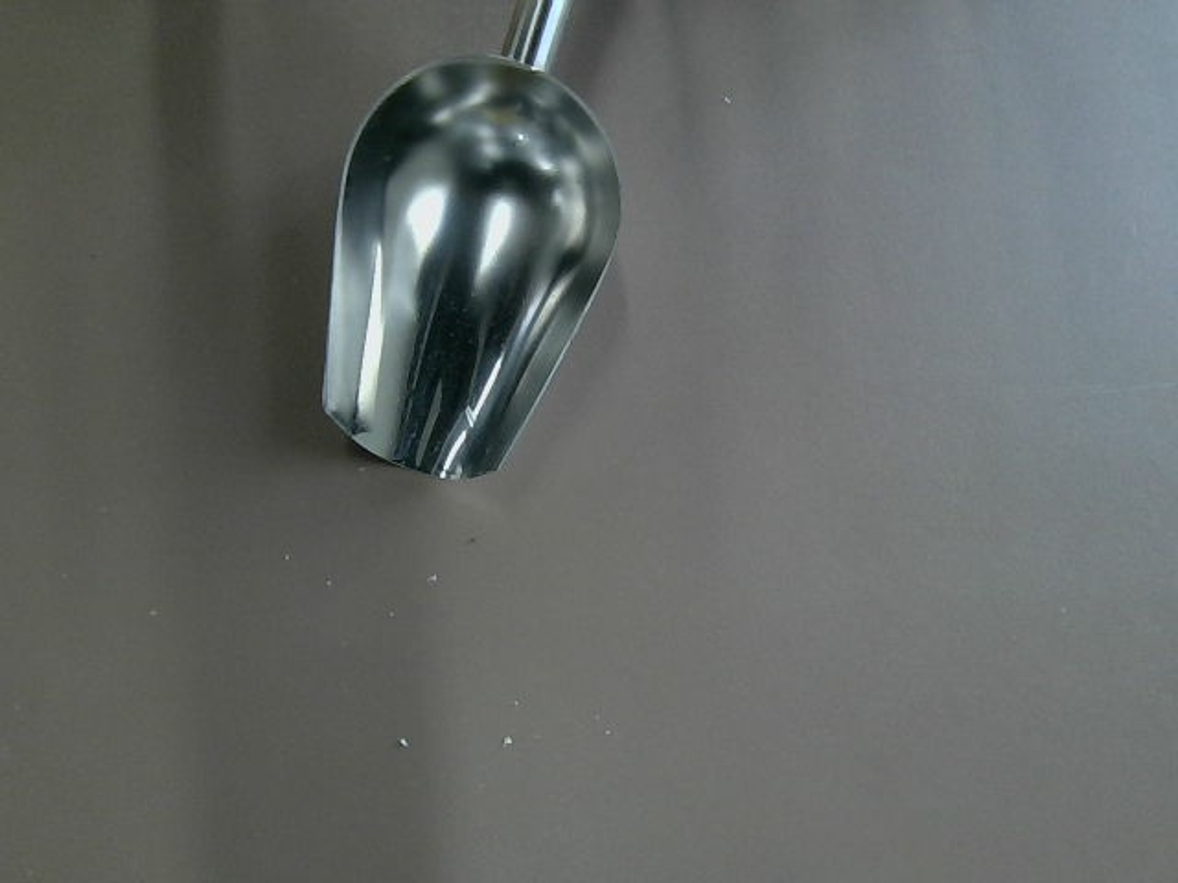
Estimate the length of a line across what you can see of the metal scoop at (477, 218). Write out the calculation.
Real span ≈ 14.6 cm
Edges: (457, 476), (491, 56)
Span in pixels = sqrt((491 - 457)^2 + (476 - 56)^2) = 421 px
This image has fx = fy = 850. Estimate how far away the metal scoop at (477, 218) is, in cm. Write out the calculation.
Distance = focal length * real span / span in pixels = 850 * 14.6 / 421 = 29.5 cm
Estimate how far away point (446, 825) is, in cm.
32.4
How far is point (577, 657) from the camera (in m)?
0.33
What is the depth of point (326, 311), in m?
0.33
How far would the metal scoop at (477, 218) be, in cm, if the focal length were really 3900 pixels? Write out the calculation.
Distance = focal length * real span / span in pixels = 3900 * 14.6 / 421 = 135.2 cm
